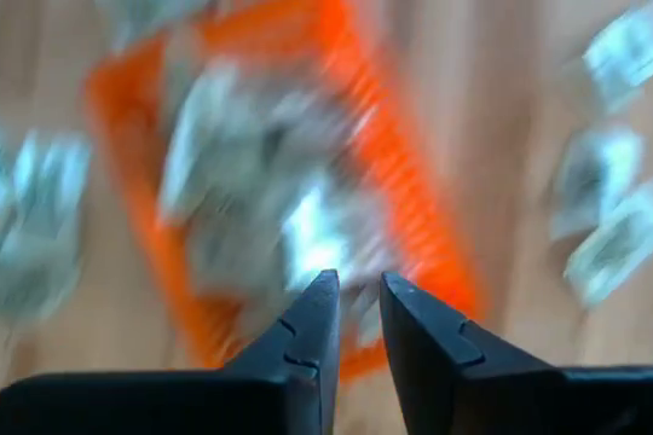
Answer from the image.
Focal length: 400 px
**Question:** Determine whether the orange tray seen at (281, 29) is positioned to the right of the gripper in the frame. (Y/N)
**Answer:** N

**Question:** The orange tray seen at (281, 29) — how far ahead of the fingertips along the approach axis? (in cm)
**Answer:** It's 13.3 centimeters.

